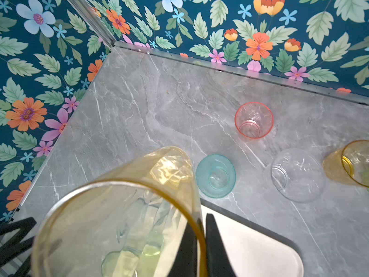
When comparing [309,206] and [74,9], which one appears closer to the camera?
[309,206]

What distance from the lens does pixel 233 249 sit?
0.356 metres

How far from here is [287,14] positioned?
0.305m

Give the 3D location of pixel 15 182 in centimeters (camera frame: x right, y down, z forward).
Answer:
(-56.8, 13.8, 59.7)

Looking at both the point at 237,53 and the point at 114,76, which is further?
the point at 114,76

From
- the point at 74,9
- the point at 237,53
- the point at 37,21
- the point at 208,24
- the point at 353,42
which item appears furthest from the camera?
the point at 74,9

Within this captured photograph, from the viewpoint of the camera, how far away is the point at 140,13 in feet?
1.605

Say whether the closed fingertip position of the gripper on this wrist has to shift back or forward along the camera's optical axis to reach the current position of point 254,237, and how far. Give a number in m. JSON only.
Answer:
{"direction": "forward", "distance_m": 0.254}

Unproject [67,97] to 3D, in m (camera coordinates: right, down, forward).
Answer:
(-0.444, -0.152, 0.645)

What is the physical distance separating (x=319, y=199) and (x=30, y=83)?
87.4cm

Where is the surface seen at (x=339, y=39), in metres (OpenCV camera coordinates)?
(0.333, -0.200, 0.295)

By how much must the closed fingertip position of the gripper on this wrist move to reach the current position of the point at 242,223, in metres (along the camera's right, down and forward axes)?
(0.132, 0.142, 0.272)

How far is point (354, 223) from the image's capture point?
305 mm

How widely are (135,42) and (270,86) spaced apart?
0.535 metres

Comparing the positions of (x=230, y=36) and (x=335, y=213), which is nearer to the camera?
(x=335, y=213)

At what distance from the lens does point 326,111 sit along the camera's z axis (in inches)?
14.78

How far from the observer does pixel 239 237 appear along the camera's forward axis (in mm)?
358

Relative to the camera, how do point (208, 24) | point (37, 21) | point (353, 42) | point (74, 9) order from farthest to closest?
point (74, 9) > point (37, 21) > point (208, 24) > point (353, 42)

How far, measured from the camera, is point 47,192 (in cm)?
54.3

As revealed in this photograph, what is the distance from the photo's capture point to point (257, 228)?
0.355 metres

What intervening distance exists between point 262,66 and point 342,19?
198 millimetres

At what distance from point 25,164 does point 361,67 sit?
3.383 ft

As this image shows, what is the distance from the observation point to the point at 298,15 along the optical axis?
0.297m

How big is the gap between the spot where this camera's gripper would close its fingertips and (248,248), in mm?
343

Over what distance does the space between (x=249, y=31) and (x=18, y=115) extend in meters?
0.731

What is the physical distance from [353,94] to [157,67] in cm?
60.4

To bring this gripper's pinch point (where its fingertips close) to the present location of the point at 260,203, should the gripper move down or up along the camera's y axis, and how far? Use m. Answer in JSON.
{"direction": "down", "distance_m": 0.100}
